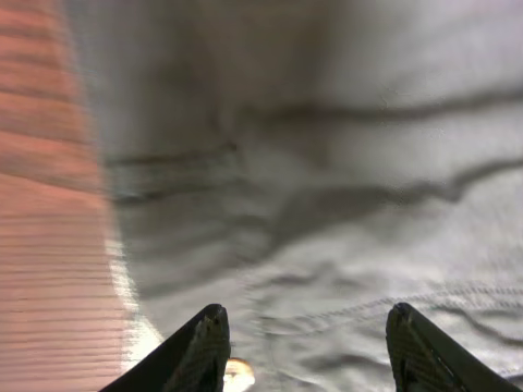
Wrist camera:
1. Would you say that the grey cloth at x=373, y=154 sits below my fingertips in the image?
no
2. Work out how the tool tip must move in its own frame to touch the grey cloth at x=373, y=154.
2.8 centimeters to the right; 2.1 centimeters up; 7.5 centimeters forward
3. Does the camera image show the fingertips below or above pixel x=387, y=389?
above
